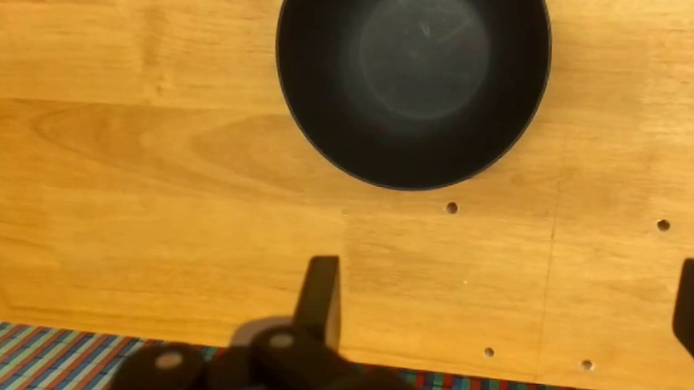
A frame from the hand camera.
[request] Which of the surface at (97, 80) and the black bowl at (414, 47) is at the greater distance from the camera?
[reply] The surface at (97, 80) is deeper.
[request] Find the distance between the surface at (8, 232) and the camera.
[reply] I'd estimate 60.0 centimetres.
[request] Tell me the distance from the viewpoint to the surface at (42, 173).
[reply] I'd say 57.2 centimetres.
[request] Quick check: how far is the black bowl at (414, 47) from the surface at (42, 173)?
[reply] Roughly 34.6 centimetres.
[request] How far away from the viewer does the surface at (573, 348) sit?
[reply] Somewhere near 51.1 centimetres.
